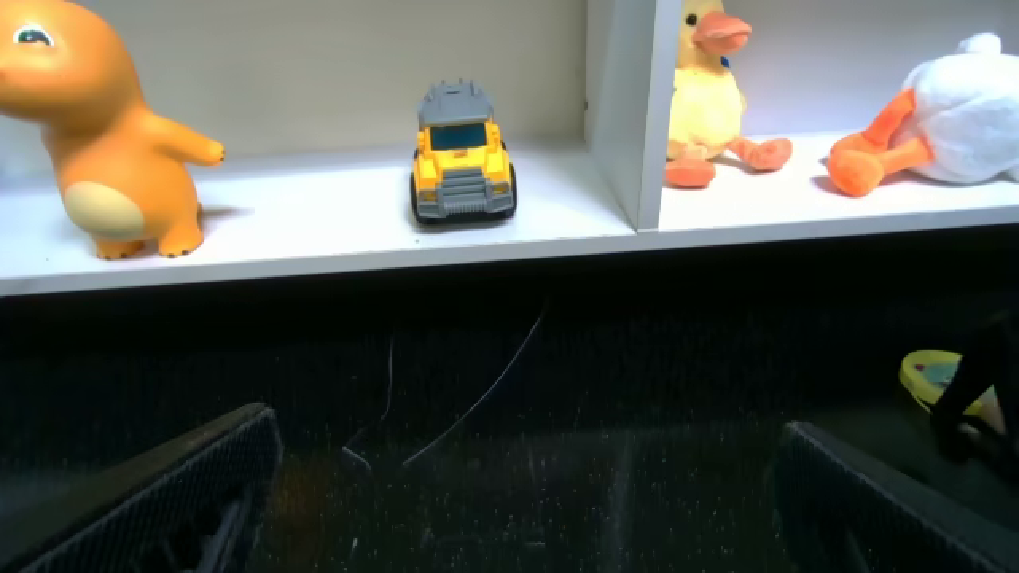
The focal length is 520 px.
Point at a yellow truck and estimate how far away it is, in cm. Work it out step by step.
Position in the image: (465, 174)
Endpoints: (415, 155), (505, 147)
Size in pixels = sqrt((505 - 415)**2 + (155 - 147)**2) = 90 px
Real size ~ 5.5 cm
Distance from the camera = focal length * real size / size in pixels = 520 * 5.5 / 90 = 31.8 cm
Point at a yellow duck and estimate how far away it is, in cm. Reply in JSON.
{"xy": [709, 102], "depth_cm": 33.6}
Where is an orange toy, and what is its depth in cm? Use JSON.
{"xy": [121, 150], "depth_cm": 28.2}
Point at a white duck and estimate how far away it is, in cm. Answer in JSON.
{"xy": [943, 134], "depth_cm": 30.0}
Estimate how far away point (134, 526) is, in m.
0.065
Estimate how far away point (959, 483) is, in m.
0.254
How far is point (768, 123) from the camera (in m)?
0.422
